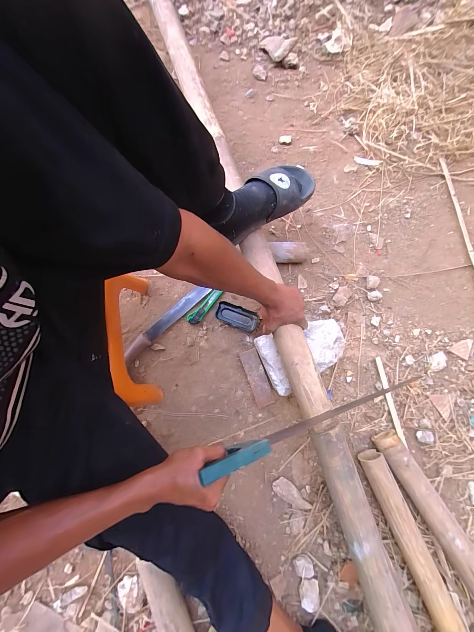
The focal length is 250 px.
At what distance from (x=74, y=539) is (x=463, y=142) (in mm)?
1218

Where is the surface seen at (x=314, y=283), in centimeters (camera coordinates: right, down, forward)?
(21.0, -8.7, 68.6)

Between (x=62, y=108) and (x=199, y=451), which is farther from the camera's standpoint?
(x=199, y=451)

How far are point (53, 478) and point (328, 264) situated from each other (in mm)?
720

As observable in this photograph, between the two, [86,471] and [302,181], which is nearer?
[86,471]

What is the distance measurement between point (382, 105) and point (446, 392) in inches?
31.87

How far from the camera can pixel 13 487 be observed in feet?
1.184

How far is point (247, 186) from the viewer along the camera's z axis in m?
0.506

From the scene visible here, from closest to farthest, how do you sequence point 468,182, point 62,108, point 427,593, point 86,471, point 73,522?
1. point 62,108
2. point 73,522
3. point 86,471
4. point 427,593
5. point 468,182

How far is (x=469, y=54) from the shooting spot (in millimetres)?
753

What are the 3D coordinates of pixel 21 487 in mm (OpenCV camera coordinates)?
(-309, 246, 365)

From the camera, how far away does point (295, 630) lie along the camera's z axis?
1.583 ft

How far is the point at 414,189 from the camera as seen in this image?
73.5cm

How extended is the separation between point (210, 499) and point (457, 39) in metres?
1.334

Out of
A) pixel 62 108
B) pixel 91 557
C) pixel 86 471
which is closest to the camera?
pixel 62 108

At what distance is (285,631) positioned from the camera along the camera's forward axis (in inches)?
18.67

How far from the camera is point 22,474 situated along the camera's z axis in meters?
0.367

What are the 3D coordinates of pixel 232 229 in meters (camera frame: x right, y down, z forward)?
(-0.009, -0.170, 0.498)

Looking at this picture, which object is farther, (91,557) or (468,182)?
(468,182)

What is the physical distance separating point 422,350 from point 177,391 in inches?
24.74

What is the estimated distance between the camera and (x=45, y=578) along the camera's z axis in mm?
580

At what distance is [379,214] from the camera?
71.6cm

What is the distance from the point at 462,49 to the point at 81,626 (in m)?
1.791
